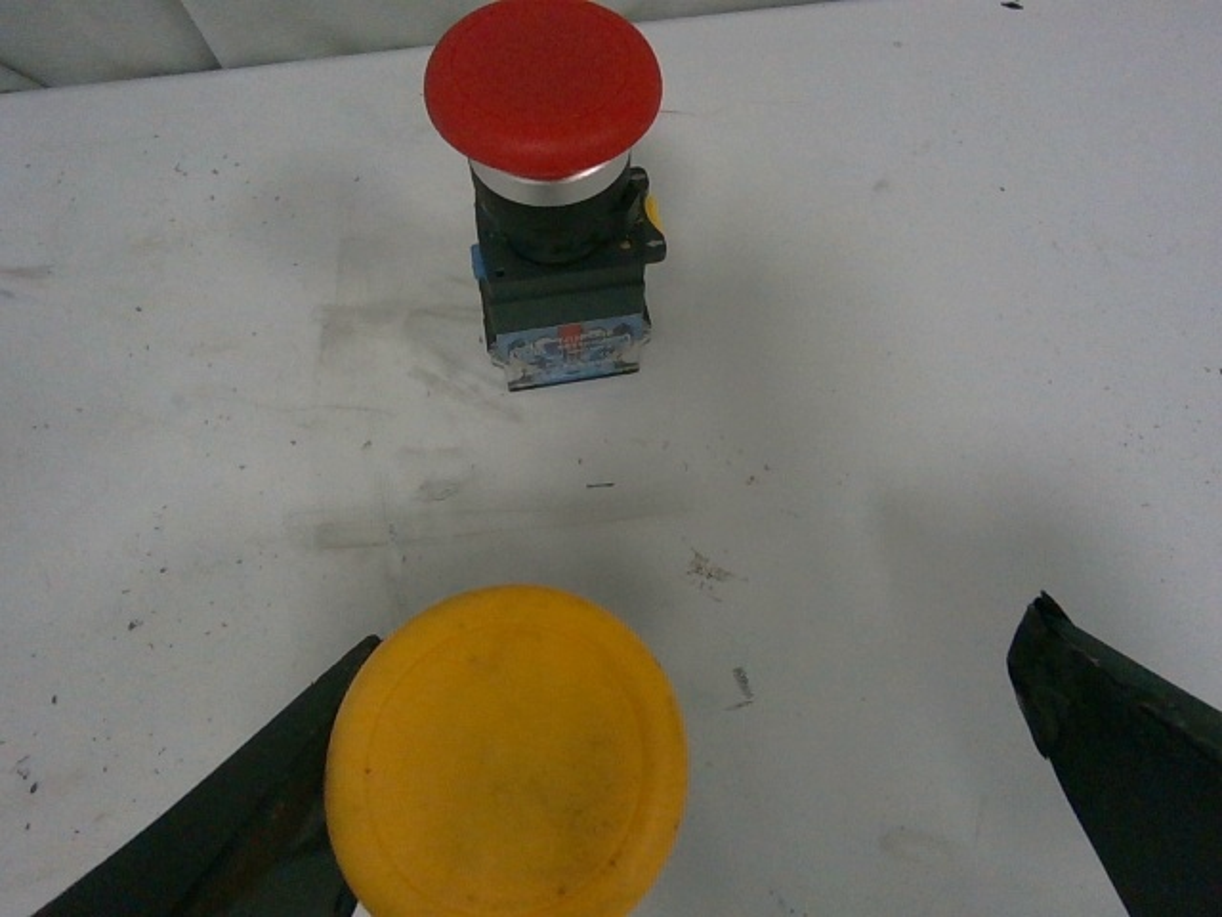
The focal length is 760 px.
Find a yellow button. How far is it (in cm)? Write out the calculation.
Pixel: (506, 751)
Edge pixels: (329, 750), (686, 750)
Size in the image = 686 - 329 = 357 px
Actual size ≈ 3.6 cm
Depth = focal length * actual size / size in the image = 760 * 3.6 / 357 = 7.7 cm
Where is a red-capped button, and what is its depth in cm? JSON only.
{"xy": [545, 86], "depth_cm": 12.1}
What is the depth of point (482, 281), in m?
0.154
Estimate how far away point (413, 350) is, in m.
0.189
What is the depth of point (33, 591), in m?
0.164
